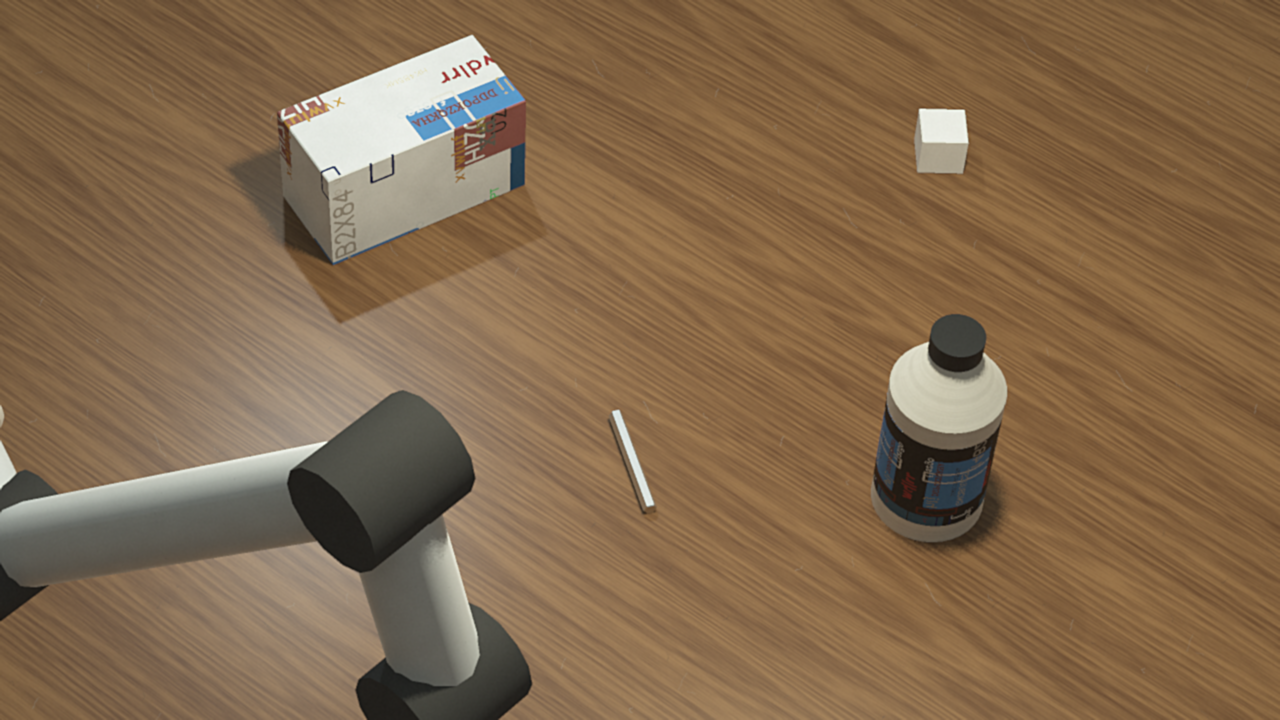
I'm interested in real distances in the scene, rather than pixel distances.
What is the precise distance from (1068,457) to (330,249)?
1.494 feet

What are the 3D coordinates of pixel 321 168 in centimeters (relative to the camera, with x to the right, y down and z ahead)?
(-18.7, -11.2, 170.8)

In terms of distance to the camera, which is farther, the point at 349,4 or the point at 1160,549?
the point at 349,4

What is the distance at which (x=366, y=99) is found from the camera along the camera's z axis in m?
1.745

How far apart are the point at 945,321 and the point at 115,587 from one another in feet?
1.565

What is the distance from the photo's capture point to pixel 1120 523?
166.2cm

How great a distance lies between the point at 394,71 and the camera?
5.779 feet

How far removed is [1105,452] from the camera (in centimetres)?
169.4

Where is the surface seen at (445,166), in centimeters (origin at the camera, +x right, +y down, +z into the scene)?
(-11.7, -11.6, 175.2)

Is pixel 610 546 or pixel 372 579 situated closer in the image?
pixel 372 579

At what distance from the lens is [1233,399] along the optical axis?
67.84 inches

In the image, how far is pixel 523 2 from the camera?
6.273ft

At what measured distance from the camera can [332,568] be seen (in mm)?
1619

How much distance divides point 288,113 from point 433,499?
540 mm

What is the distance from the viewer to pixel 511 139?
176.9 centimetres
